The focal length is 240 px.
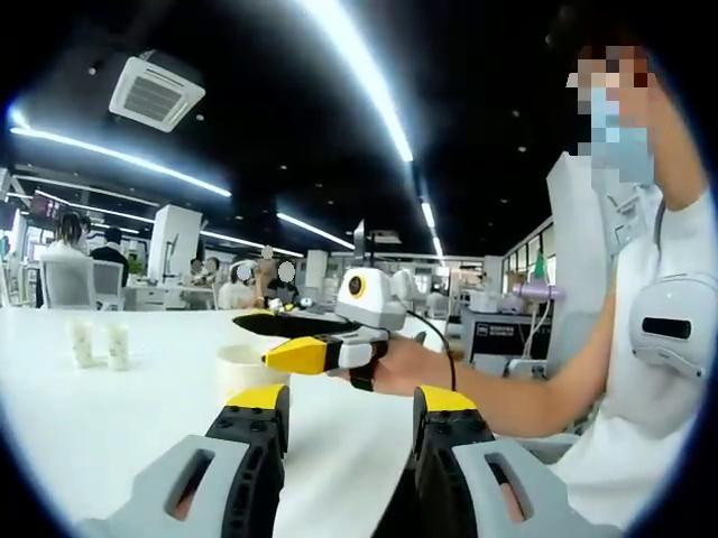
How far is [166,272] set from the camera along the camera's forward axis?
3043 mm

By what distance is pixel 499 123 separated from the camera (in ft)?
5.82

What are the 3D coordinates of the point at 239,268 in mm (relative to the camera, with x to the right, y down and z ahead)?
(-984, -102, 1829)

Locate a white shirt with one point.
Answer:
(619, 387)

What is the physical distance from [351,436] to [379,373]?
101mm

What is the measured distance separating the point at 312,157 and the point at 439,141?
1.70m

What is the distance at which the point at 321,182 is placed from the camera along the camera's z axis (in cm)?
361.6

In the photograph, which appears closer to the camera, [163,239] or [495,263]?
[163,239]

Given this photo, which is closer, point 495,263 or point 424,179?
point 424,179

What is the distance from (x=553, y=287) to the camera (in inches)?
74.26

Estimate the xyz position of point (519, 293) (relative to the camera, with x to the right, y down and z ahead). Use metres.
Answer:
(1.740, 0.134, 2.094)

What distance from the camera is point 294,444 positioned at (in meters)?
0.24

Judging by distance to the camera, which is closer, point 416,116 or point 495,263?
point 416,116

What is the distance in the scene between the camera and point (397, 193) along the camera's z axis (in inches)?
149.87

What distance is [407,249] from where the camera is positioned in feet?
18.37

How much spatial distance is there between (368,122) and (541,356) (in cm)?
341.3

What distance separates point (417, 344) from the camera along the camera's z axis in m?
0.29

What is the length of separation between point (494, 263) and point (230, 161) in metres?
6.95
